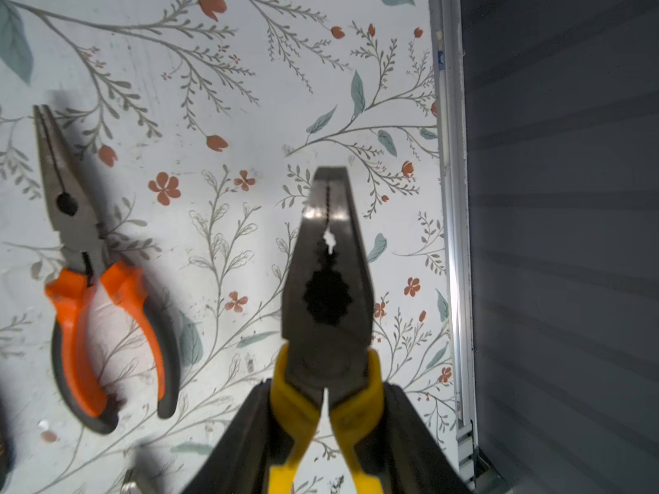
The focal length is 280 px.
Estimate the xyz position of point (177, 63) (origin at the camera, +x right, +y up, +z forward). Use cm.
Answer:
(-8.8, 9.9, 15.8)

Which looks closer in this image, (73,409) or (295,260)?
(295,260)

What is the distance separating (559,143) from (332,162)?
18.8 centimetres

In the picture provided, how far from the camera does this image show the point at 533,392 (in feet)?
0.952

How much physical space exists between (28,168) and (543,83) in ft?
1.159

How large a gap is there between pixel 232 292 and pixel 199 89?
0.118m

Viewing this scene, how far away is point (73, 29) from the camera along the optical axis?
0.460 feet

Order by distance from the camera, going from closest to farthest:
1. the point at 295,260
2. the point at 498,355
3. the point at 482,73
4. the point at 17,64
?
the point at 295,260
the point at 17,64
the point at 482,73
the point at 498,355

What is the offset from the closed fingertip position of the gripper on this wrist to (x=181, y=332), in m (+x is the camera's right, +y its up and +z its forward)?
(-0.095, -0.002, 0.082)

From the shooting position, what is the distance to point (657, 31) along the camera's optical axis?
16.6cm

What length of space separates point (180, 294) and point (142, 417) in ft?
0.250

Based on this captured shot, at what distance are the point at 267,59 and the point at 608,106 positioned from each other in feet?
0.784

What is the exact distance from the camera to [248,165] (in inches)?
7.07

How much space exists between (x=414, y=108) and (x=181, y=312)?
0.218 meters

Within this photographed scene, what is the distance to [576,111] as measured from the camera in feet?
0.690

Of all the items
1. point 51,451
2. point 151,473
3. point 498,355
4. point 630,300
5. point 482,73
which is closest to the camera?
point 51,451

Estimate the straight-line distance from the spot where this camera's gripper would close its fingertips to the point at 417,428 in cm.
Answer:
3.9

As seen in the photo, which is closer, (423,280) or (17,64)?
(17,64)

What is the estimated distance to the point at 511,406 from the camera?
1.046ft

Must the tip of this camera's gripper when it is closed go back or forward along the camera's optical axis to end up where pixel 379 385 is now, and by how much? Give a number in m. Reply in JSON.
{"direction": "back", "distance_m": 0.021}

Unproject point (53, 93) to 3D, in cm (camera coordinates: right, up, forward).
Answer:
(-14.2, 7.4, 14.1)

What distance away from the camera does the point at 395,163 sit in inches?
8.65

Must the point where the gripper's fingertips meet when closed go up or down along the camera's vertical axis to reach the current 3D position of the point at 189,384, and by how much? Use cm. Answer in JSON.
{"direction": "down", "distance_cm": 3.5}

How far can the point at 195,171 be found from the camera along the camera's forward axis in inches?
6.63

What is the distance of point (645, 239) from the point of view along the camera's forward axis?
0.190m

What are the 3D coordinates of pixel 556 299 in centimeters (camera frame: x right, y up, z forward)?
(20.5, -4.4, 25.1)

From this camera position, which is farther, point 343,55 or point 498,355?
point 498,355
